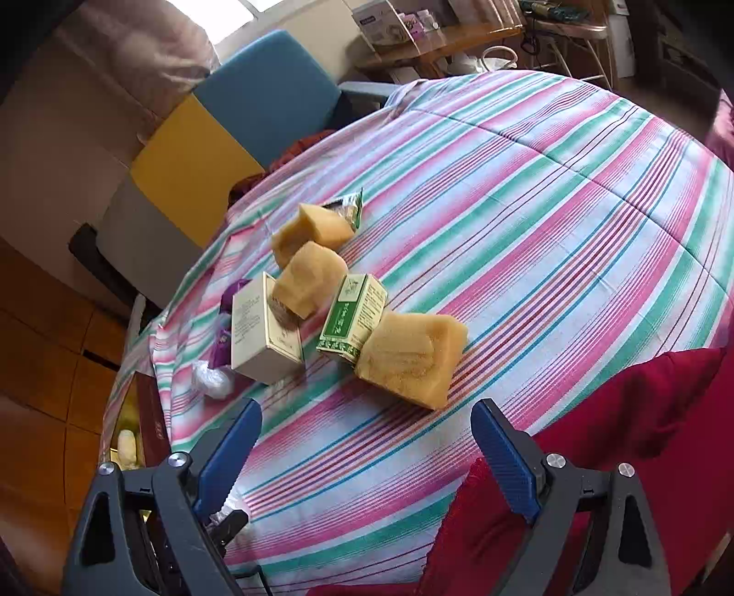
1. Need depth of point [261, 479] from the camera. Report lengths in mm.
222
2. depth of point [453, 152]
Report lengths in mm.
287
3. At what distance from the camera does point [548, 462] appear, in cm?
6.7
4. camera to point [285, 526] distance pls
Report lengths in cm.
18.8
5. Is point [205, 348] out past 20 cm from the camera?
yes
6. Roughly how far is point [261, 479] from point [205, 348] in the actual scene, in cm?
22.3
